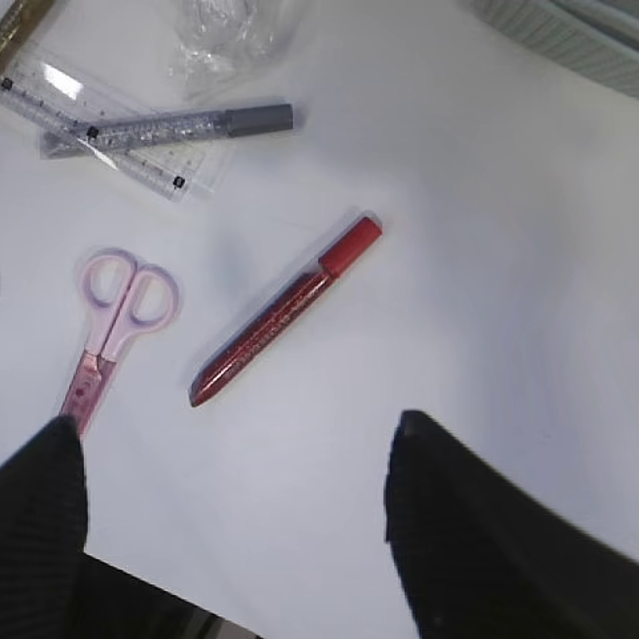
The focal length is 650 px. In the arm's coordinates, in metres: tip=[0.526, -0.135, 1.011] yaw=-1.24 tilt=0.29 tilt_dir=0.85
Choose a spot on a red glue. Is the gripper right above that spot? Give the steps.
Red glue: at (281, 312)
Spot straight below the gripper: (286, 271)
Offset right in the image ≈ -0.001 m
Offset up in the image ≈ -0.020 m
Image right, in the arm's axes = (cos(yaw), sin(yaw)) = (cos(-1.24), sin(-1.24)) = (0.325, -0.946)
Image up, in the arm's axes = (-sin(yaw), cos(yaw)) = (0.946, 0.325)
Move = offset right × image right + offset up × image up = -0.001 × (0.325, -0.946) + (-0.020) × (0.946, 0.325) = (-0.019, -0.006) m
New position = tip + move = (0.526, -0.135) + (-0.019, -0.006) = (0.507, -0.141) m
Distance to move = √((-0.019)² + (-0.006)²) = 0.01992 m
Lined up (within 0.02 m)? 0.01992 < 0.02, so yes
